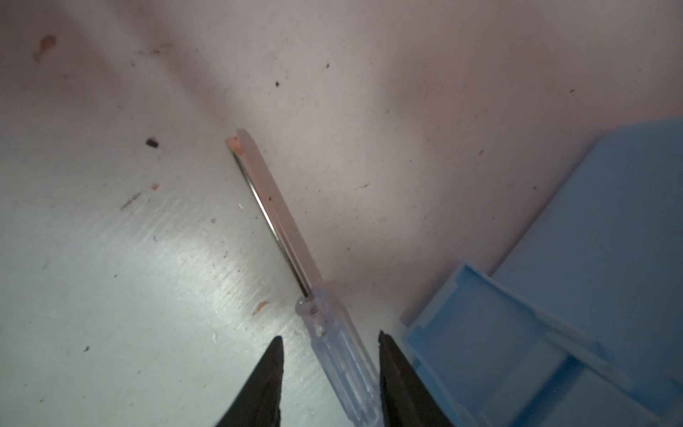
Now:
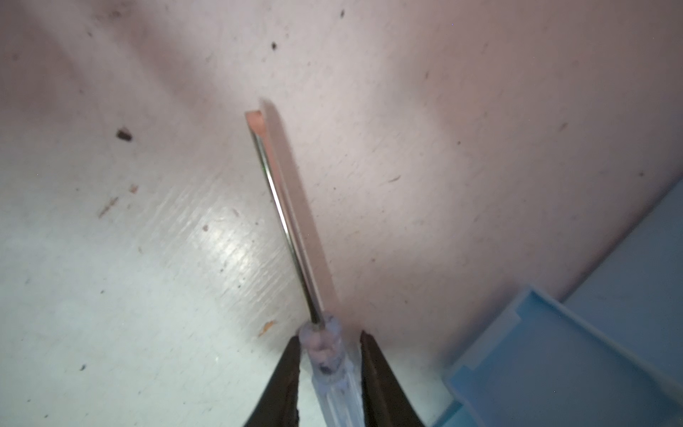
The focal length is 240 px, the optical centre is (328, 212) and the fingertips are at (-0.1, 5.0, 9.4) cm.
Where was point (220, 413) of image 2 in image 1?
[213, 389]
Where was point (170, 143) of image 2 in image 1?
[190, 151]
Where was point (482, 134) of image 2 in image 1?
[426, 155]
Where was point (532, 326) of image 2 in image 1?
[466, 293]
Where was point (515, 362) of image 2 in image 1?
[454, 318]
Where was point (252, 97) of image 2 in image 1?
[259, 119]
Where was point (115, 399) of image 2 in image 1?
[114, 379]
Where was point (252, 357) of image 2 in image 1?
[246, 334]
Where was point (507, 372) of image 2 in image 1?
[448, 326]
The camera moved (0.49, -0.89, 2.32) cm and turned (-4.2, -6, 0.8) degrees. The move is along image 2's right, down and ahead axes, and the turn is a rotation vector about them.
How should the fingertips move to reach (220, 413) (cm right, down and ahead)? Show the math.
In image 1: (213, 389)
Lens distortion: small
Without the rotation = (213, 389) rotated by (4.2, 6, -0.8) degrees = (249, 358)
Parallax in y = 358 − 413 = -55 px
Pixels from centre = 358 − 212 = 146 px
Depth = (focal length × move down − pixels from centre × move ahead) ÷ parallax = (240 × (-0.89) − 146 × 2.32) ÷ (-55) = (-213.6 − 338.72) ÷ (-55) = -552.32 ÷ (-55) = 10.0 cm
Right of the camera ≈ -4.5 cm
Down from the camera ≈ 7.8 cm
From the fingertips = (right, down, depth) − fingertips = (-4.5, 7.8, 10.0) − (-0.1, 5.0, 9.4) = (-4.4, 2.8, 0.6) cm
Between the fingers? no
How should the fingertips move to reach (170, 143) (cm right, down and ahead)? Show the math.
In image 1: (190, 151)
Lens distortion: small
Without the rotation = (190, 151) rotated by (4.2, 6, -0.8) degrees = (218, 137)
Parallax in x = 218 − 170 = 48 px
Pixels from centre = 218 − 328 = -110 px
Depth = (focal length × move right − pixels from centre × move ahead) ÷ parallax = (240 × 0.49 − (-110) × 2.32) ÷ 48 = (117.6 − (-255.2)) ÷ 48 = 372.8 ÷ 48 = 7.8 cm
Right of the camera = (x − centre x) × depth ÷ focal length = (170 − 328) × 7.8 ÷ 240 = -5.1 cm
Down from the camera = (y − centre y) × depth ÷ focal length = (143 − 212) × 7.8 ÷ 240 = -2.2 cm
From the fingertips = (right, down, depth) − fingertips = (-5.1, -2.2, 7.8) − (-0.1, 5.0, 9.4) = (-5.0, -7.2, -1.6) cm
Between the fingers? no
